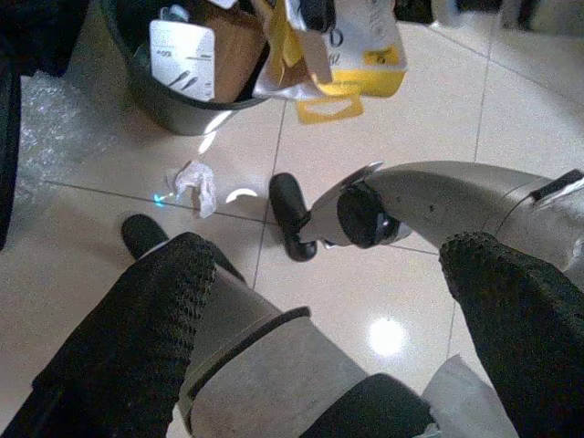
Q1. What's the camera's distance to the small crumpled white scrap @ (195,181) in cm? Digits only.
A1. 64.1

Q2. Work out whether the white box @ (182,60) or point (435,219) is the more distant one.
A2. white box @ (182,60)

Q3. Depth reading at point (557,292) in cm? Digits only.
A3. 6.9

Q4. Estimate the distance from the camera to point (144,300). Use cm. Digits only.
A4. 7.1

Q5. Could you tell me how far apart the small crumpled white scrap @ (195,181) and the white box @ (182,60) really are in cm? Digits only.
A5. 20.0

Q6. dist point (287,413) to point (485,297) in cm? Digits only.
A6. 8.9

Q7. Depth to point (287,413), please. Use cm. Digits only.
A7. 13.9

Q8. Work out how far point (323,338) is from the camera's viewpoint. Use cm. Digits only.
A8. 18.0

